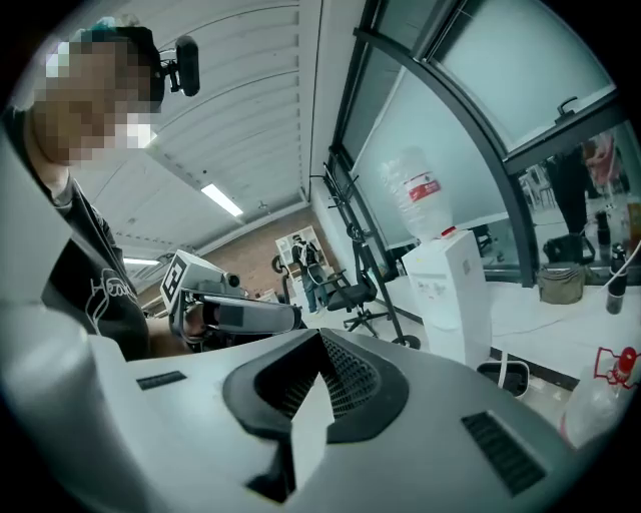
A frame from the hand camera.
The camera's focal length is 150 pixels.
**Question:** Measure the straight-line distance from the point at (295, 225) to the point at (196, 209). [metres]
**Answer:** 2.476 metres

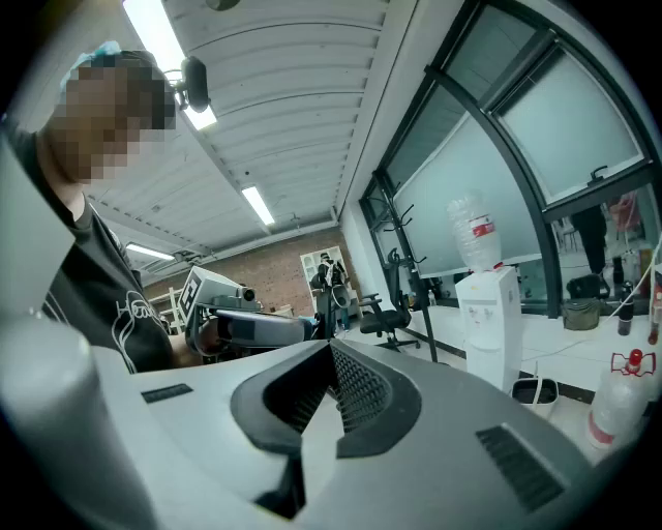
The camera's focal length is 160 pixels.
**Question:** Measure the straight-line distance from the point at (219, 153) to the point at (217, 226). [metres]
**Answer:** 1.867 metres

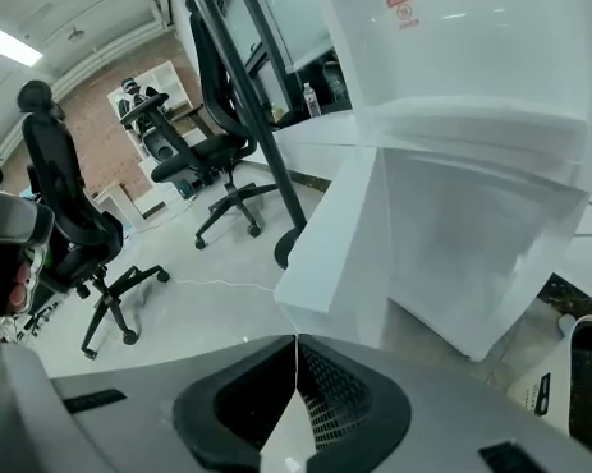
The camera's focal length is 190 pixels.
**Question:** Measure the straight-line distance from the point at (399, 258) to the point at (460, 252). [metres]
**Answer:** 0.138 metres

